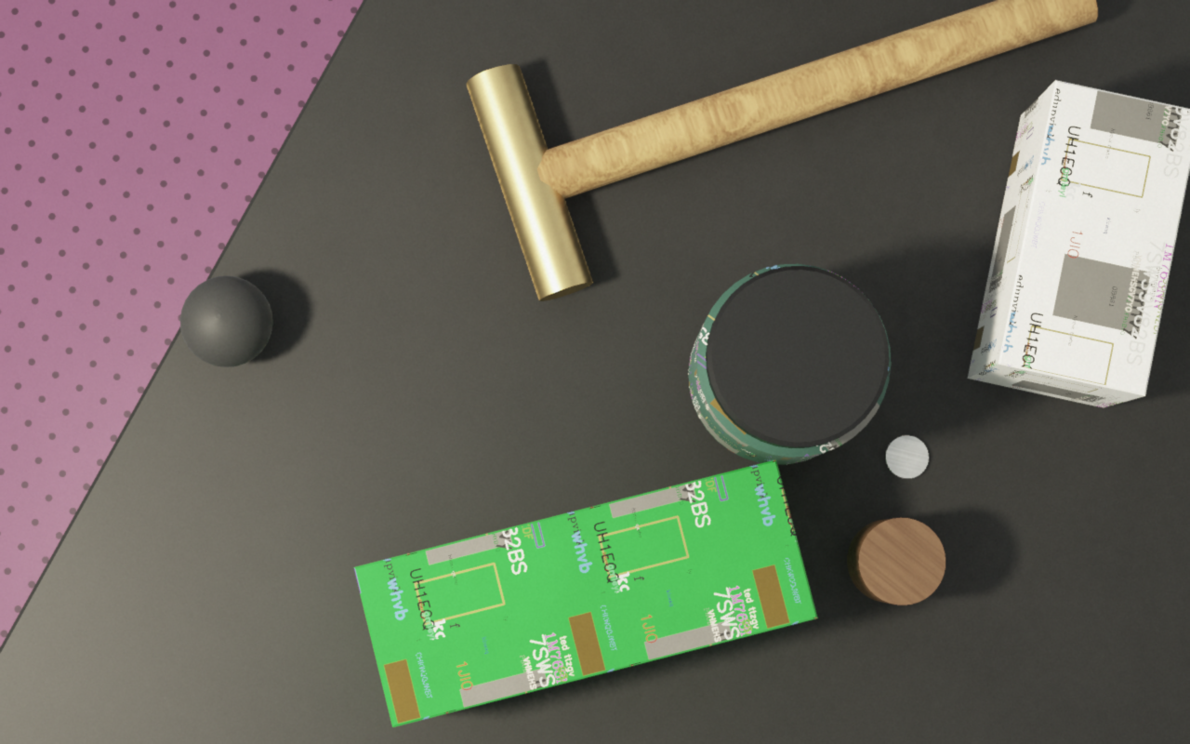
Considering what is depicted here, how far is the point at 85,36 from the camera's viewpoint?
1.93m

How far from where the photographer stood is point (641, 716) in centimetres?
97.2

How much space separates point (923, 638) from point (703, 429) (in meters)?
0.14

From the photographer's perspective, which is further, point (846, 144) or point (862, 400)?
point (846, 144)

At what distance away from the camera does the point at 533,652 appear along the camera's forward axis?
0.91 m

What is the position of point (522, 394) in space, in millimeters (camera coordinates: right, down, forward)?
(-35, 11, 985)

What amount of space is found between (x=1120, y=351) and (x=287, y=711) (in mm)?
418

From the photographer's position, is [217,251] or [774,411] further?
[217,251]

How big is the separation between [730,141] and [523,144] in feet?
0.32

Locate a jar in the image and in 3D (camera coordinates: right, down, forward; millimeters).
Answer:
(789, 365), at (83, -3, 879)

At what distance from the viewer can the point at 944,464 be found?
3.222ft

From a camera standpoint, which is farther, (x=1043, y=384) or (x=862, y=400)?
(x=1043, y=384)

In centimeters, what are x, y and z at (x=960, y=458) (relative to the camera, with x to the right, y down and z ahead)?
(17.4, 4.1, 98.2)

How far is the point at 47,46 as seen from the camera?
6.330 feet

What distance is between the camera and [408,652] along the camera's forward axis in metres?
0.91

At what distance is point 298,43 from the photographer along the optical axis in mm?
1930

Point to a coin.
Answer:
(906,457)

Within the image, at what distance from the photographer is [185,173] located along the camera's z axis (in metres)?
1.92

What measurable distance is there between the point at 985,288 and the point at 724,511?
182mm
